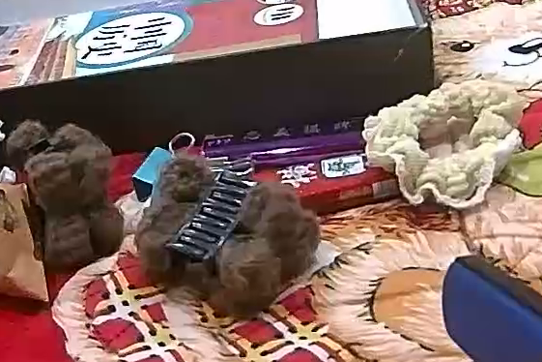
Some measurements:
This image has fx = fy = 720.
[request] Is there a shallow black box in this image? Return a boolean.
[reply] true
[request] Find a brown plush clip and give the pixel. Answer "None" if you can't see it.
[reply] <71, 191>
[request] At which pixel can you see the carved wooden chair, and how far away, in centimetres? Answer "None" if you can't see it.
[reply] None
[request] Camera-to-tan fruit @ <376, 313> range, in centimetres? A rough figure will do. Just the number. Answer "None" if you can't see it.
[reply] None
